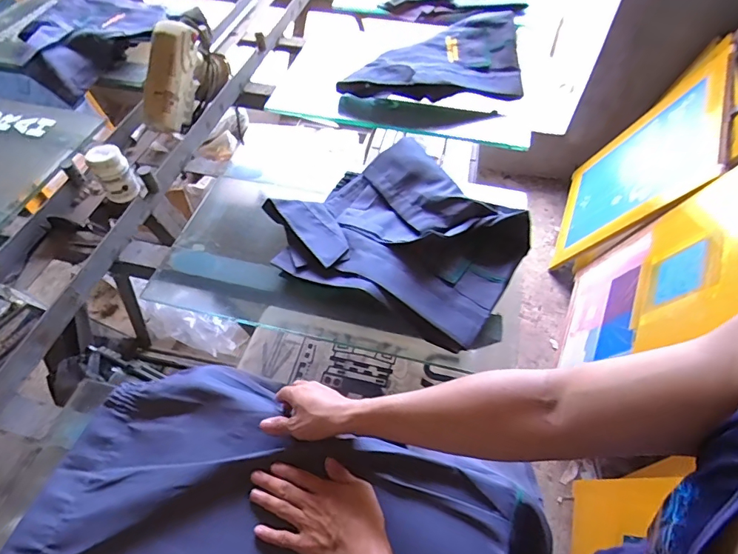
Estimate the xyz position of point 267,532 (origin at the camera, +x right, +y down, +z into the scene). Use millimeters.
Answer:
(-120, 303, 528)

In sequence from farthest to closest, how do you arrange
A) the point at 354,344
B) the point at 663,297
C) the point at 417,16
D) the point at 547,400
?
the point at 417,16, the point at 663,297, the point at 354,344, the point at 547,400

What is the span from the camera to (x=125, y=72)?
1.12 metres

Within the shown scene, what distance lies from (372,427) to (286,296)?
0.31 meters

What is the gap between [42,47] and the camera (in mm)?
1151

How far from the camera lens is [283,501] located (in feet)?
1.78

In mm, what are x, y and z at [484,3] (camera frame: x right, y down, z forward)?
(372, -880, 1429)

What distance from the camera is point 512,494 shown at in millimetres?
565

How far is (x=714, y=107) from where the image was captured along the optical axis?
1.70m

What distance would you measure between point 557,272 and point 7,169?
6.247 ft

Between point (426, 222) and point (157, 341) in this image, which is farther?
point (157, 341)

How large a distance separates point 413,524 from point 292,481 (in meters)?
0.16

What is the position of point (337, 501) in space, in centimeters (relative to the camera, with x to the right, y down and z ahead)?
(-3.7, 26.5, 52.7)

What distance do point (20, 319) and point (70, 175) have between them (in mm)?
316

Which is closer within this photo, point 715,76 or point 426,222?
point 426,222

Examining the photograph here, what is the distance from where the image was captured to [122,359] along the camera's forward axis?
1365mm

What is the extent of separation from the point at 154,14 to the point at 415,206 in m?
1.06

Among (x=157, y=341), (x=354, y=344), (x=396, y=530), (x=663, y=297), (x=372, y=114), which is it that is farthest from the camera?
(x=157, y=341)

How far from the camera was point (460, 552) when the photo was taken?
1.728ft

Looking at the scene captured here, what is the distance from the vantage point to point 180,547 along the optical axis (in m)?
0.53

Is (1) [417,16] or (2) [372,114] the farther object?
(1) [417,16]

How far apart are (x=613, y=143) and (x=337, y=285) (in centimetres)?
178.0

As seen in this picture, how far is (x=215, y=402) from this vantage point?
61.9cm
